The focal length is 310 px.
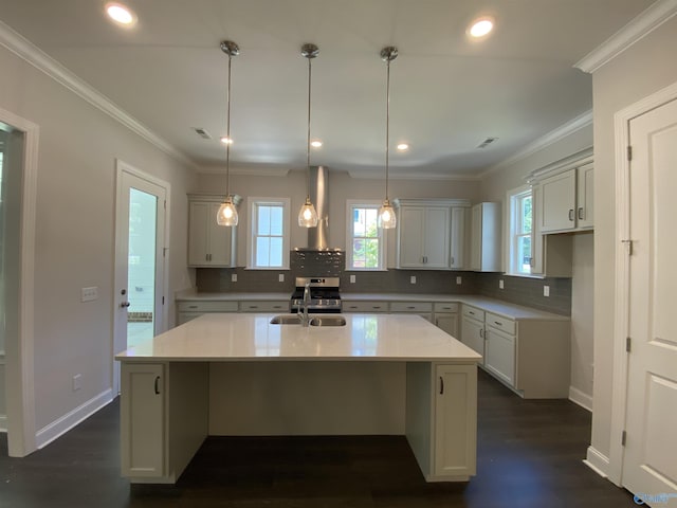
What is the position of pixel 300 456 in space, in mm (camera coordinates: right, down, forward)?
(-265, 1428, 2189)

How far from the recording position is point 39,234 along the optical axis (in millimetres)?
2248

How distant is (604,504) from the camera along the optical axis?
1.80 meters

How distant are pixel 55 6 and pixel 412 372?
3176 millimetres

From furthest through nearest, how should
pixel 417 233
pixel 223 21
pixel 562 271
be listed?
pixel 417 233, pixel 562 271, pixel 223 21

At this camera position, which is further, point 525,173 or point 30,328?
point 525,173

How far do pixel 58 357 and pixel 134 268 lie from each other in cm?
117

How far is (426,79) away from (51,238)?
3104mm

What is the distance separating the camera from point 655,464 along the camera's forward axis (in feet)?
5.70

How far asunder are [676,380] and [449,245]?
318 centimetres

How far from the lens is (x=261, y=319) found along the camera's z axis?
2758 mm

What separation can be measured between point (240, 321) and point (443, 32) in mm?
2551

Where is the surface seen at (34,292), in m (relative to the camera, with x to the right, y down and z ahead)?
(-2.14, 0.27, 2.19)

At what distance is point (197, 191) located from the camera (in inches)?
190

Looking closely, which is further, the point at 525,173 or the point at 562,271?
the point at 525,173

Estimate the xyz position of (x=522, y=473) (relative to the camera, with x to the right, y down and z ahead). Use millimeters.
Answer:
(1216, 1455, 2059)

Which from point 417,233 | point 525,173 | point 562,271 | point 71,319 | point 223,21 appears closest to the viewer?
point 223,21

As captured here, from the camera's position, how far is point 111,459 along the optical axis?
2.14m

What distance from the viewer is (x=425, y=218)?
4.71m

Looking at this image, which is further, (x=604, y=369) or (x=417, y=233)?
(x=417, y=233)

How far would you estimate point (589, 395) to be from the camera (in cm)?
294

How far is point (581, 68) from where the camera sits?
7.16 feet

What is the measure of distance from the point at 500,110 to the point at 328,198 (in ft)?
8.51
